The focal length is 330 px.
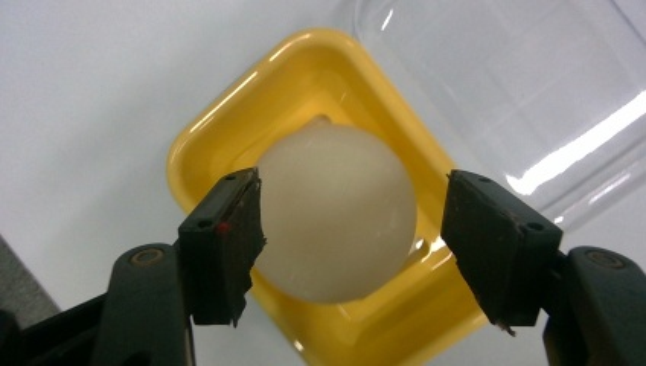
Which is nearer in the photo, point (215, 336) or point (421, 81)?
point (421, 81)

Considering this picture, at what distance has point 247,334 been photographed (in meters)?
0.18

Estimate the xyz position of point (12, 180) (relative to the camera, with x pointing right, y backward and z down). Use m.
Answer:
(-0.171, -0.181, -0.001)

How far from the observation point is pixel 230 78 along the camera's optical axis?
0.16m

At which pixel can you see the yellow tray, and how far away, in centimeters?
(230, 124), 13.3 centimeters

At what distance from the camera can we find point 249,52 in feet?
0.52

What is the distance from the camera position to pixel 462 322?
0.428 feet

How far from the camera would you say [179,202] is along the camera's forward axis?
0.13 meters

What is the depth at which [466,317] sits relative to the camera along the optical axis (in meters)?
0.13

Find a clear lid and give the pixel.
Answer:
(520,84)

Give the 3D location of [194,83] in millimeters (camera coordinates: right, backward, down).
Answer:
(-64, -163, -50)

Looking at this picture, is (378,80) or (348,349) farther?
(348,349)

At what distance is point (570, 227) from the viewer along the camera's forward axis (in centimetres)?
15.2

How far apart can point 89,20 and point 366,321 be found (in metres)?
0.20

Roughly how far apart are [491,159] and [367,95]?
0.221ft

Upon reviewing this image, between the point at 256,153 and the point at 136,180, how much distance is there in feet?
0.23

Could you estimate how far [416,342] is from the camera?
0.14 metres

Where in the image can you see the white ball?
[335,214]

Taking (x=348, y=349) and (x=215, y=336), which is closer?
(x=348, y=349)

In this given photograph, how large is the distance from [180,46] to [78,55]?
56mm
